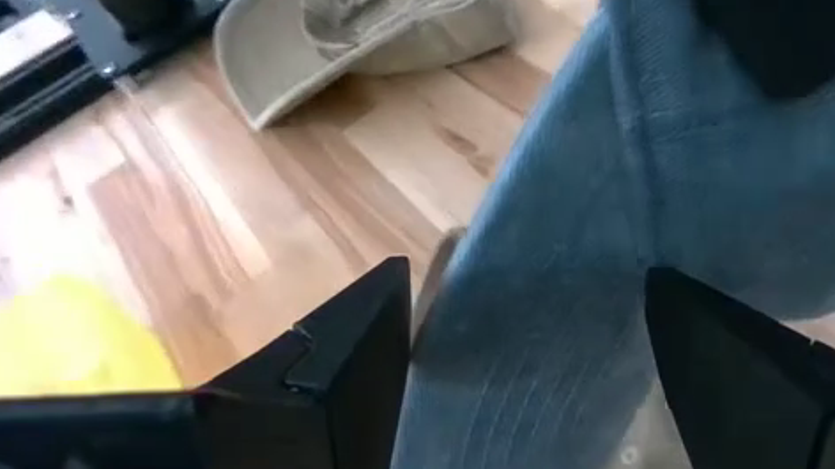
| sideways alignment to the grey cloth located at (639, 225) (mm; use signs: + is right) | +15 |
